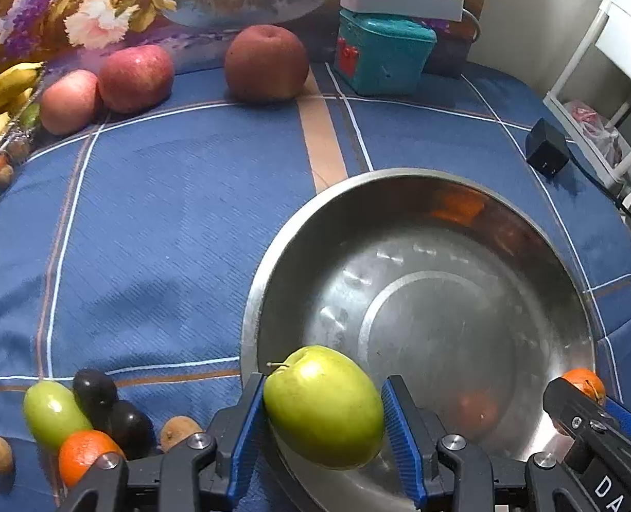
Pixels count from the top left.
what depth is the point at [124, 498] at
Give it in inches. 1.9 inches
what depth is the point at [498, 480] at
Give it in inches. 2.2 inches
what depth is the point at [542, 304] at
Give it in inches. 7.5 inches
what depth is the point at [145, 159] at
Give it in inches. 8.7 inches
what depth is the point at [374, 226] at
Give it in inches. 7.9 inches
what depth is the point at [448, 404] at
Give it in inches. 6.3 inches
